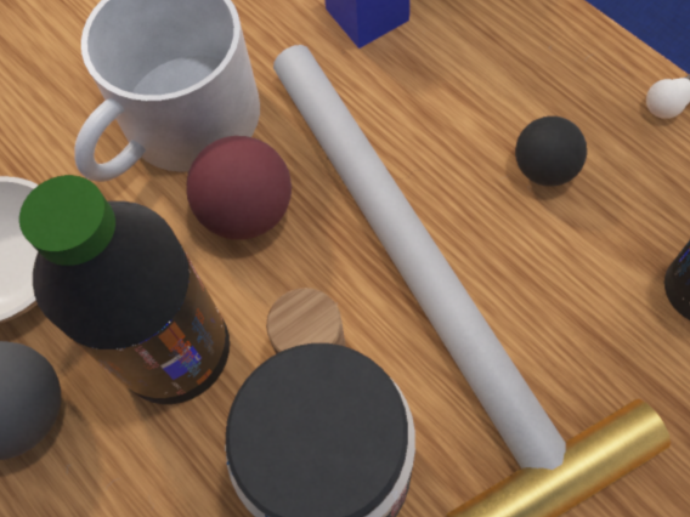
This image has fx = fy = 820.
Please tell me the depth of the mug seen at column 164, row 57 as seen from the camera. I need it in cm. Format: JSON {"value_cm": 51.1}
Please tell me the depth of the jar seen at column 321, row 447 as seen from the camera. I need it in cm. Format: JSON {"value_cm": 32.9}
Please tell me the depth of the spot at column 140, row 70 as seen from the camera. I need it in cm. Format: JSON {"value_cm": 50.5}
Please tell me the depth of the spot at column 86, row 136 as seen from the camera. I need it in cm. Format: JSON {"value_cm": 42.6}
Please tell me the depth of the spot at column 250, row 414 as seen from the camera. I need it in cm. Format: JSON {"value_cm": 33.6}
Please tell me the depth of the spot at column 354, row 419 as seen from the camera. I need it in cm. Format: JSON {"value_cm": 33.3}
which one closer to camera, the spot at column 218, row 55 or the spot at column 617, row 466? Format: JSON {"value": "spot at column 617, row 466"}
